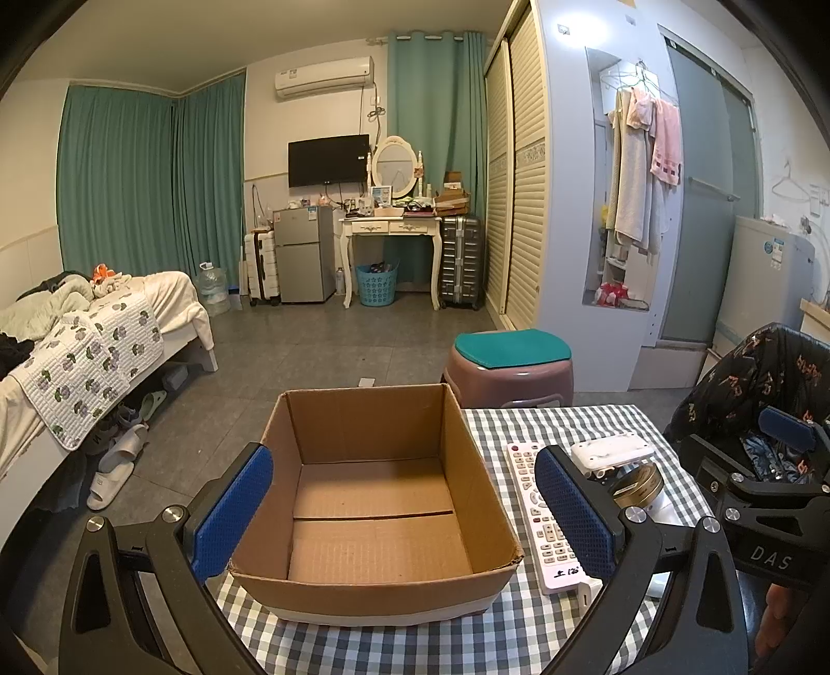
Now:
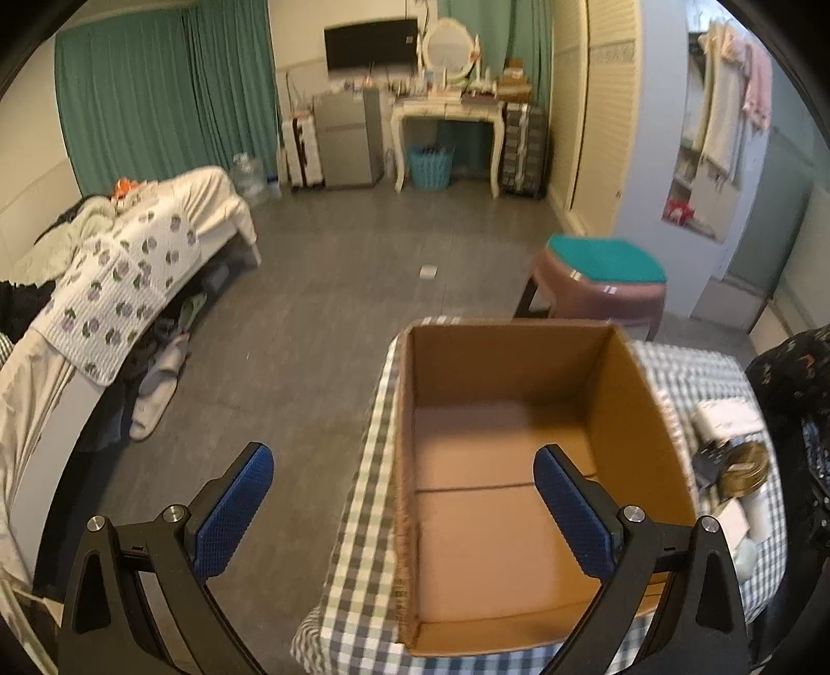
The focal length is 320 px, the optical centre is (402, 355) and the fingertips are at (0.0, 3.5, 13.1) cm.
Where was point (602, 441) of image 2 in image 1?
[454, 485]
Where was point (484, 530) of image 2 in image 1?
[345, 548]
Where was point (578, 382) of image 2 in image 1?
[435, 439]
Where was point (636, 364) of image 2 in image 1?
[461, 412]
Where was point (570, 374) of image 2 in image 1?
[422, 431]
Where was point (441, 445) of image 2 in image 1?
[318, 488]
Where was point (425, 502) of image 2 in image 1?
[299, 527]
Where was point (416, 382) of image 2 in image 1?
[298, 442]
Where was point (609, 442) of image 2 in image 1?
[457, 484]
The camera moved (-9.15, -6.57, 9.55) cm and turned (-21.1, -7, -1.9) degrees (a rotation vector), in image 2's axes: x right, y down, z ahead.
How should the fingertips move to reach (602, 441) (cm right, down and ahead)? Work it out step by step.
Same point in image 1: (454, 485)
Lens distortion: too large to triangulate
Depth ≈ 24.8 cm
Right of the camera ≈ 18.5 cm
Down from the camera ≈ 7.9 cm
Offset = (right, down, depth) - fingertips = (18.5, 7.9, 24.8) - (0.0, 3.5, 13.1) = (18.5, 4.4, 11.7) cm
Between the fingers? no
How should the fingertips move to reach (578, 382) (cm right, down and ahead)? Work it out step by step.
Same point in image 1: (435, 439)
Lens distortion: too large to triangulate
Depth ≈ 28.0 cm
Right of the camera ≈ 17.3 cm
Down from the camera ≈ 2.6 cm
Offset = (right, down, depth) - fingertips = (17.3, 2.6, 28.0) - (0.0, 3.5, 13.1) = (17.3, -0.9, 14.9) cm
Between the fingers? no
